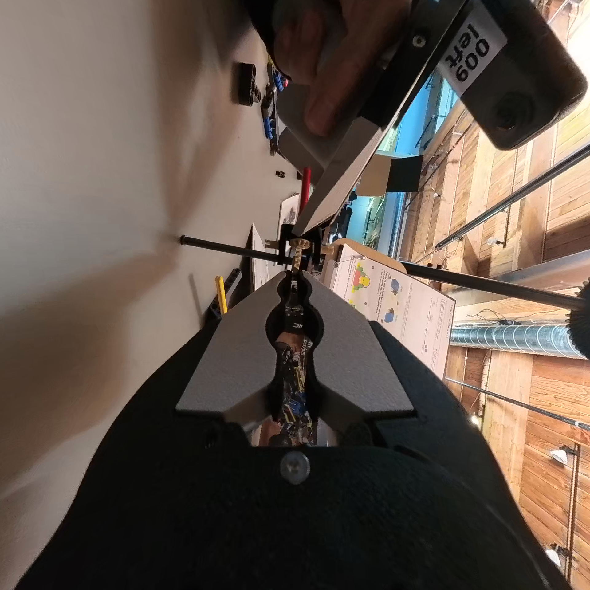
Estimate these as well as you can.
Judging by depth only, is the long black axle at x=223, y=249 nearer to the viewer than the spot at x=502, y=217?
Yep.
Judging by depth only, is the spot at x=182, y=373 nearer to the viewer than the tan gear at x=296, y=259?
Yep.
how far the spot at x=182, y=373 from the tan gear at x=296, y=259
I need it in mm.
86mm.
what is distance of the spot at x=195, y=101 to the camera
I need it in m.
0.126m.
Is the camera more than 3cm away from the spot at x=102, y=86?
Yep.
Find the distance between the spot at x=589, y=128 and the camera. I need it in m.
2.879m.
